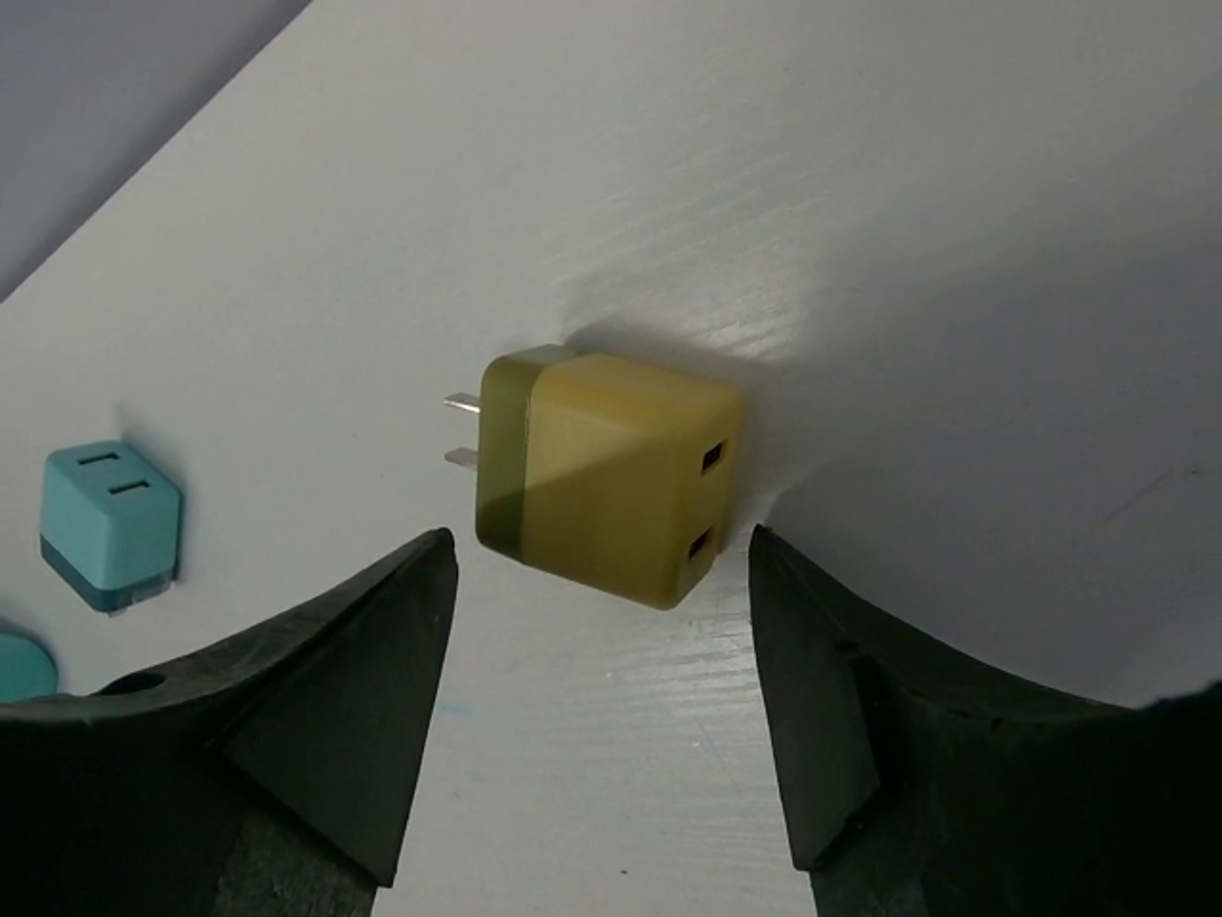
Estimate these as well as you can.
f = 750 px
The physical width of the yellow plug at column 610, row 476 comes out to 0.050 meters.
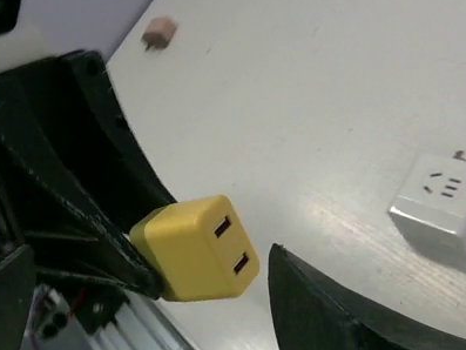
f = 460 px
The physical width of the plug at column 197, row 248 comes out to 0.041 meters.
